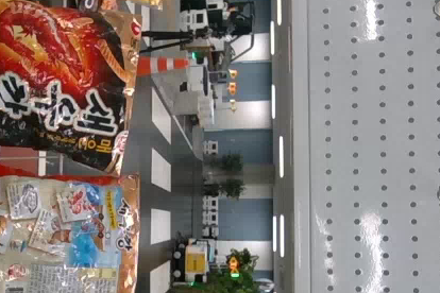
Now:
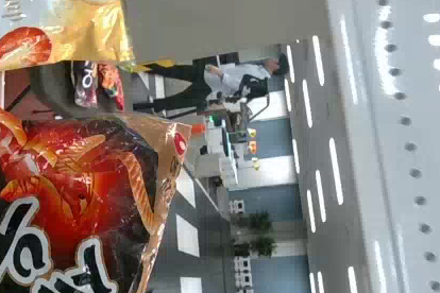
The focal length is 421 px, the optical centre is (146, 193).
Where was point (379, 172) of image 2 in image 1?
[307, 72]
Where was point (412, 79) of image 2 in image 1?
[335, 16]
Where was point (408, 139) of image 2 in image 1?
[326, 53]
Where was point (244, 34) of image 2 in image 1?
out of view
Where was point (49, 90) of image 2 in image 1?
hidden
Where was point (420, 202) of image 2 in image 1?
[327, 91]
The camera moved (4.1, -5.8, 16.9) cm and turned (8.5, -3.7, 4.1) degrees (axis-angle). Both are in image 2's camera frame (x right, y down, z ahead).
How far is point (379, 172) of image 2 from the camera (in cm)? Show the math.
Match in image 1: (307, 72)
Lens distortion: small
Without the rotation = (307, 72) rotated by (-8.5, 3.7, -4.1) degrees = (326, 123)
Disparity in x = 326 - 379 = -53 px
Pixels from centre = 326 - 146 = 180 px
Depth = (focal length * move right - pixels from centre * move ahead) / disparity = (421 * 4.1 - 180 * 16.9) / (-53) = (1726.1 - 3042) / (-53) = -1315.9 / (-53) = 24.8 cm
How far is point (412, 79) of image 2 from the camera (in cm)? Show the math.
Match in image 1: (335, 16)
Lens distortion: too large to triangulate
Estimated depth ~ 24.9 cm
